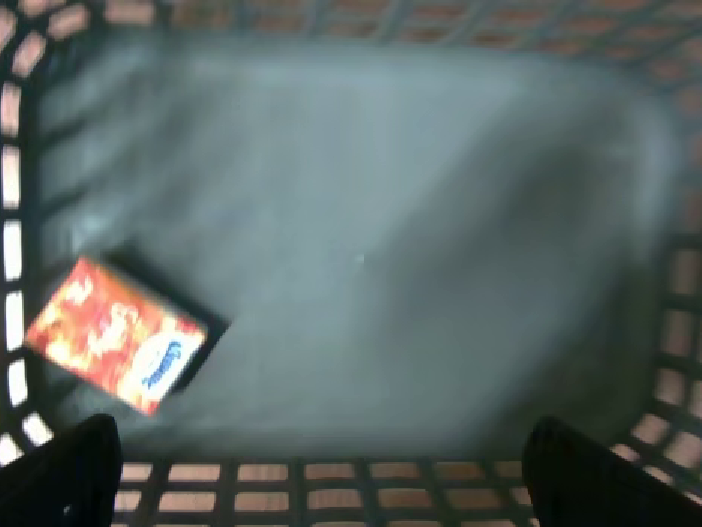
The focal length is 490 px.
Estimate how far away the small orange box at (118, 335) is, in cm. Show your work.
Actual size: about 7.3 cm
Opposite edges: (52, 298), (182, 372)
Apparent size = sqrt((182 - 52)^2 + (372 - 298)^2) = 150 px
Distance = focal length * actual size / apparent size = 490 * 7.3 / 150 = 23.8 cm
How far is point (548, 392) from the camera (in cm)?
29.7
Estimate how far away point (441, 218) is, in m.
0.28
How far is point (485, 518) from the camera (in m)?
0.25
